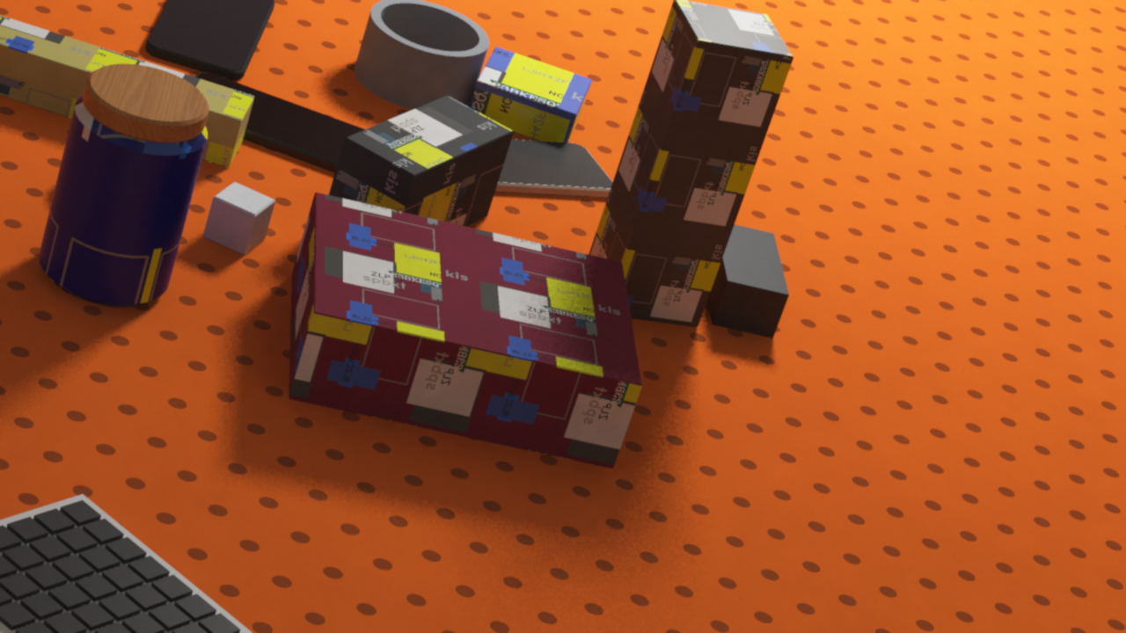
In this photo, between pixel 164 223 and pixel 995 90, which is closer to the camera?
pixel 164 223

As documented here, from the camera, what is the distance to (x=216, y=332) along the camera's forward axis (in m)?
2.000

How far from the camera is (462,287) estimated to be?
6.590 feet

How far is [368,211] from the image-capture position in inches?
81.14

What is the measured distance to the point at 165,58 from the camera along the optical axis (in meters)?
2.312

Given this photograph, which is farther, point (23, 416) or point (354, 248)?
point (354, 248)

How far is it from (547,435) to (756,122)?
0.916 feet

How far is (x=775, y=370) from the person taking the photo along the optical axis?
217.1cm

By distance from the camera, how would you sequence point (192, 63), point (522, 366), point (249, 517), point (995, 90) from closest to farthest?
point (249, 517), point (522, 366), point (192, 63), point (995, 90)

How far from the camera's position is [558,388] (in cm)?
196.3

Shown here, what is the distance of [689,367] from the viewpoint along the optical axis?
2.139 m

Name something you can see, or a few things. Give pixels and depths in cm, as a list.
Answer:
- box (427,163): 213.1 cm
- block (749,284): 219.1 cm

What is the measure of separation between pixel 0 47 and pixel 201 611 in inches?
23.97

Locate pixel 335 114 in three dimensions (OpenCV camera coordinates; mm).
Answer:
(-164, -146, 2318)

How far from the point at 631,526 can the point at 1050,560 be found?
295 mm

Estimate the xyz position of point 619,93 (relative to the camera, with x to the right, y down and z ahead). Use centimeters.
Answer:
(4.4, -17.4, 249.7)

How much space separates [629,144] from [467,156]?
11.0 centimetres

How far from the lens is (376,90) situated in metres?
2.366
